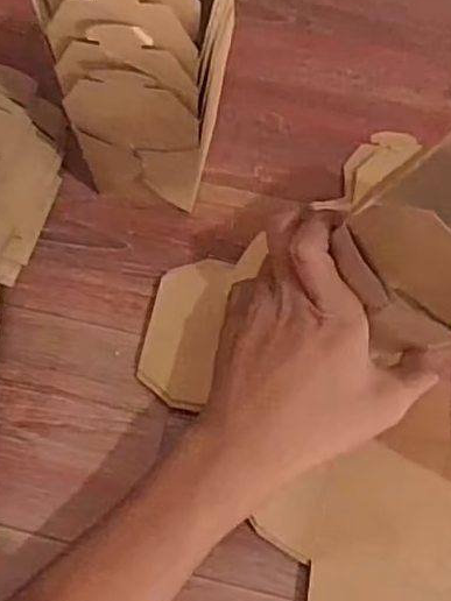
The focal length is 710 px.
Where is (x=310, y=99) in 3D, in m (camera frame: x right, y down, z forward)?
(0.068, -0.161, 0.563)

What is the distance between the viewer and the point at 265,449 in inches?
13.60

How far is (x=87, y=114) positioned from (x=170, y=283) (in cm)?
11.9

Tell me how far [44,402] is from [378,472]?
196mm

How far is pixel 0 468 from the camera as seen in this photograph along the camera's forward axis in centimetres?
40.7

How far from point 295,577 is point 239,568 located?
1.17 inches

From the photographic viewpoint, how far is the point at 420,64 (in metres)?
0.569

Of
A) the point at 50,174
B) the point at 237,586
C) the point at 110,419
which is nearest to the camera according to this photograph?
the point at 237,586

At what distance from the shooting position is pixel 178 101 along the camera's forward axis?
0.392 m

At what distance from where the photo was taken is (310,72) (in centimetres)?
57.1

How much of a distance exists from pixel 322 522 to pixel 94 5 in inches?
11.50

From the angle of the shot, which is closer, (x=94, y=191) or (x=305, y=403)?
(x=305, y=403)

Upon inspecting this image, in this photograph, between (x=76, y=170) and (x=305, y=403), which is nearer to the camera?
(x=305, y=403)

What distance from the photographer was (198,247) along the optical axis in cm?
48.4

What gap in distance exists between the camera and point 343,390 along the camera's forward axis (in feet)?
1.151

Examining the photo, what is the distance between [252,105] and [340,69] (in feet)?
0.277

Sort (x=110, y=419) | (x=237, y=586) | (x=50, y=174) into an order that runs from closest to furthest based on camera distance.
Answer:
(x=237, y=586), (x=110, y=419), (x=50, y=174)

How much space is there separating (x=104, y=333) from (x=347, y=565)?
193mm

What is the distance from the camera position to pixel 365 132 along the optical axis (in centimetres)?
54.9

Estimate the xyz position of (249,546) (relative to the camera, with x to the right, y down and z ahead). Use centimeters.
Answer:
(1.3, 13.2, 39.0)

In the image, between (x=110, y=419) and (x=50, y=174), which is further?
(x=50, y=174)

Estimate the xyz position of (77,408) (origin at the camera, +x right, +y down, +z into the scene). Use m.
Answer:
(-0.088, 0.064, 0.426)

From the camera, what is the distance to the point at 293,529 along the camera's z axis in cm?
39.1
